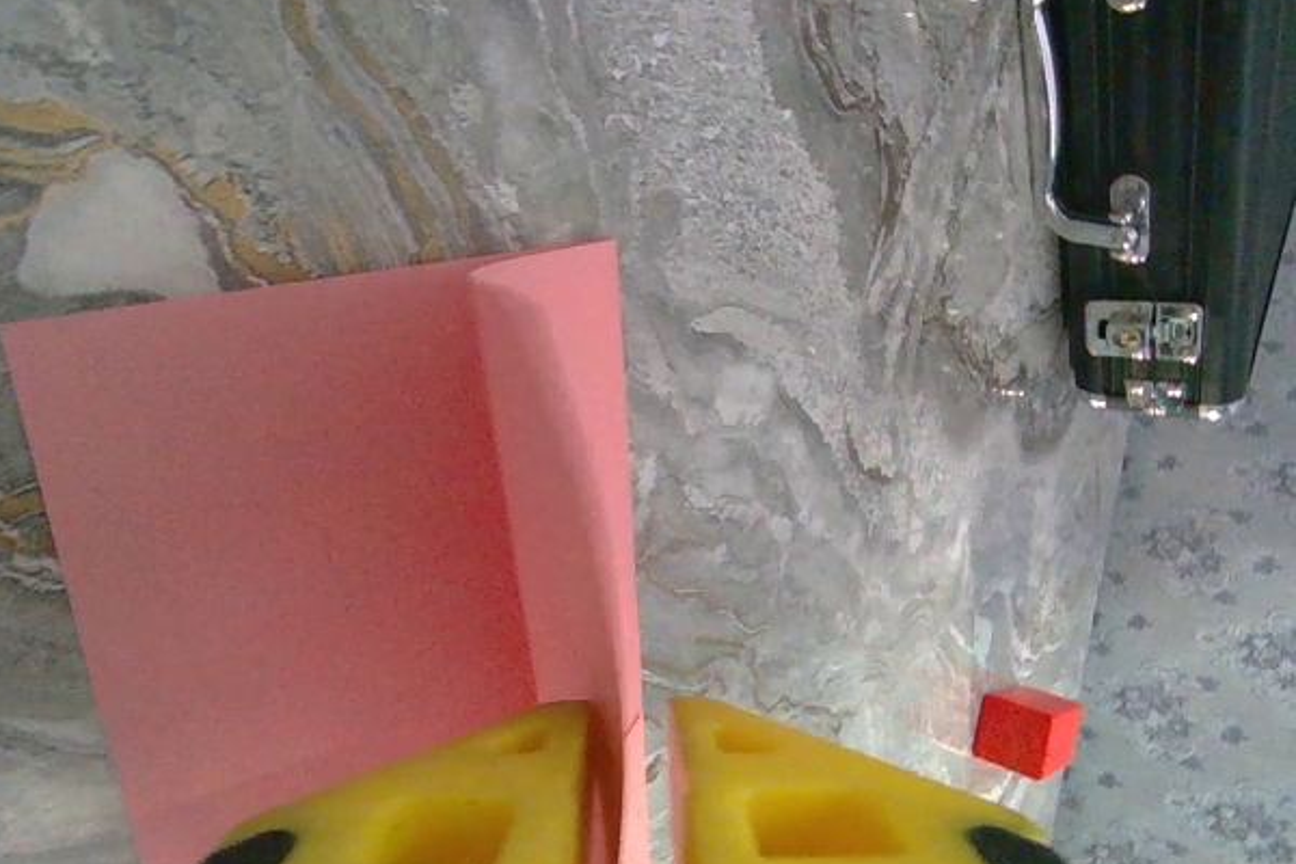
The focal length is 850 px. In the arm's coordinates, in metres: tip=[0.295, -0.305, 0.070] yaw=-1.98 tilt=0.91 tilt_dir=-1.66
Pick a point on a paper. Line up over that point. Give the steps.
Paper: at (338, 500)
Spot straight below the gripper: (377, 629)
Error right in the image ≈ -0.004 m
Error up in the image ≈ 0.020 m
Image right, in the arm's axes = (cos(yaw), sin(yaw)) = (cos(-1.98), sin(-1.98)) = (-0.398, -0.917)
Image up, in the arm's axes = (-sin(yaw), cos(yaw)) = (0.917, -0.398)
Move = error right × image right + error up × image up = -0.004 × (-0.398, -0.917) + 0.020 × (0.917, -0.398) = (0.020, -0.004) m
Target = tip + move = (0.295, -0.305) + (0.020, -0.004) = (0.315, -0.309) m
Length of the move = √(0.020² + (-0.004)²) = 0.02040 m
Already lined up (within 0.02 m)? 0.02040 ≥ 0.02, so no
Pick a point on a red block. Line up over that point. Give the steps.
Red block: at (1029, 729)
Spot straight below the gripper: (377, 629)
Error right in the image ≈ 0.308 m
Error up in the image ≈ -0.150 m
Image right, in the arm's axes = (cos(yaw), sin(yaw)) = (cos(-1.98), sin(-1.98)) = (-0.398, -0.917)
Image up, in the arm's axes = (-sin(yaw), cos(yaw)) = (0.917, -0.398)
Move = error right × image right + error up × image up = 0.308 × (-0.398, -0.917) + (-0.150) × (0.917, -0.398) = (-0.260, -0.223) m
Target = tip + move = (0.295, -0.305) + (-0.260, -0.223) = (0.035, -0.528) m
Length of the move = √((-0.260)² + (-0.223)²) = 0.343 m
Already lined up (within 0.02 m)? 0.343 ≥ 0.02, so no
